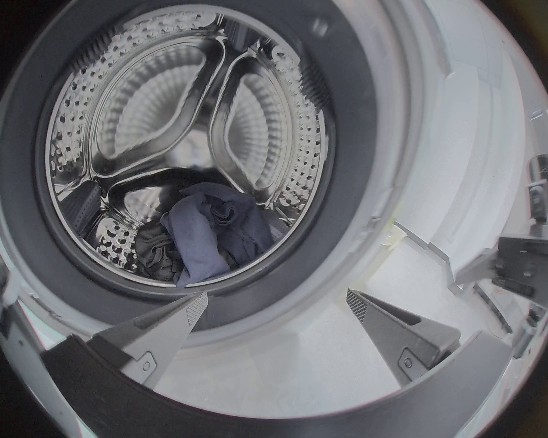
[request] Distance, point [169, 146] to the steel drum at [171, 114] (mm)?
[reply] Around 61 mm.
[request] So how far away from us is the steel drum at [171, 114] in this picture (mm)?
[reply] Around 206 mm.
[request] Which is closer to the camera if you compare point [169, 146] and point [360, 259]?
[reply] Point [360, 259].
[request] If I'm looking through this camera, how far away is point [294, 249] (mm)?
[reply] Around 198 mm.
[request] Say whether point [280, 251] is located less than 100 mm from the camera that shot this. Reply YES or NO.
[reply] NO.
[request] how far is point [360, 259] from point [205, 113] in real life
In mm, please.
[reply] Around 372 mm.
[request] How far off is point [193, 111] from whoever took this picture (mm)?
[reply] Around 220 mm.
